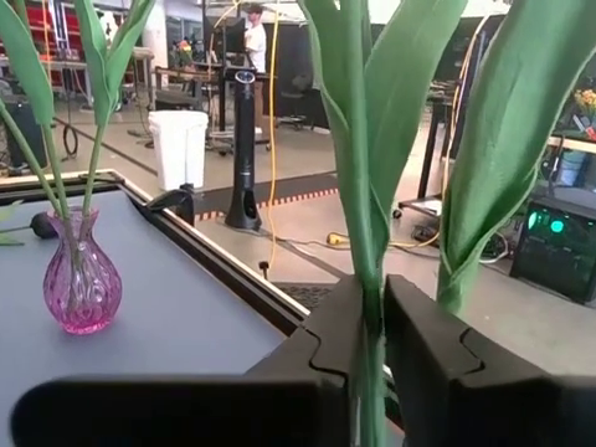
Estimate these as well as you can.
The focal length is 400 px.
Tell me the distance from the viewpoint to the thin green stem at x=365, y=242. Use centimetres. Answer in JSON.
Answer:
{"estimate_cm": 10.3}
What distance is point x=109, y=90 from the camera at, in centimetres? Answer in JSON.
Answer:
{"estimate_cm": 31.4}
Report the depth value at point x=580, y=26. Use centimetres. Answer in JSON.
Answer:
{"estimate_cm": 8.8}
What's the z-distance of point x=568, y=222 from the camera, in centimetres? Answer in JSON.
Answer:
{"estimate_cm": 214.6}
